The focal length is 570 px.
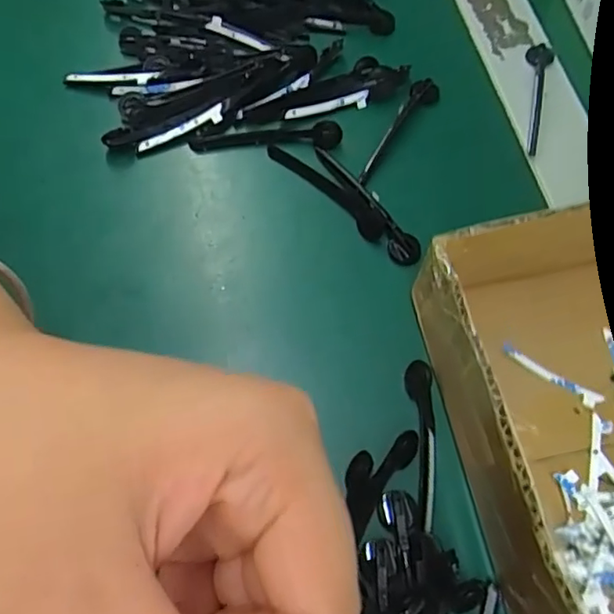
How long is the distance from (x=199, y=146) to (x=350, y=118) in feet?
0.256

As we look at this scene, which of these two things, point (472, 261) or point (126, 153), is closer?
point (472, 261)

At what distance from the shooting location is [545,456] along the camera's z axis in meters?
0.223

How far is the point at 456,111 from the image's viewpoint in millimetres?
298

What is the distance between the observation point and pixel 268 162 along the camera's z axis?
0.284 meters

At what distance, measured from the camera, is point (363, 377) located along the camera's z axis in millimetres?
240

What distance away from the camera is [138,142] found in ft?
0.916

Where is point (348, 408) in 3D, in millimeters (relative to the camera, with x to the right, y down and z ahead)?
(17, 41, 233)

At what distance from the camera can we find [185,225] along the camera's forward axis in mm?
271

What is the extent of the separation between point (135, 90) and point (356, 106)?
113mm

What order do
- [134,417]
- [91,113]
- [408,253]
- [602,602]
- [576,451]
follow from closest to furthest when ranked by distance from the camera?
[134,417]
[602,602]
[576,451]
[408,253]
[91,113]

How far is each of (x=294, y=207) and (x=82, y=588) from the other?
0.651 feet

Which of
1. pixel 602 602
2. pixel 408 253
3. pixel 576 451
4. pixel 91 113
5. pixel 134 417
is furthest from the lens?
pixel 91 113

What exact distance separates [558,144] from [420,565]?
0.708ft

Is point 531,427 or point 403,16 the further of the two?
point 403,16

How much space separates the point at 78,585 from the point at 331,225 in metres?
0.195

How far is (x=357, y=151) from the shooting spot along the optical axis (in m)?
0.284

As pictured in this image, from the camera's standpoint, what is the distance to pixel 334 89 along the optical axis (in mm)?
293

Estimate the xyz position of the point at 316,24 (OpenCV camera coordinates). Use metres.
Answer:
(0.005, -0.153, 0.312)

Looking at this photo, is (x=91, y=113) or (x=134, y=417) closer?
(x=134, y=417)

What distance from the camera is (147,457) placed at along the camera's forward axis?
11.3 centimetres

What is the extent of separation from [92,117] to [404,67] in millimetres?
161

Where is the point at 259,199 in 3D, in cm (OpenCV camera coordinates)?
(-2.2, -5.1, 27.3)
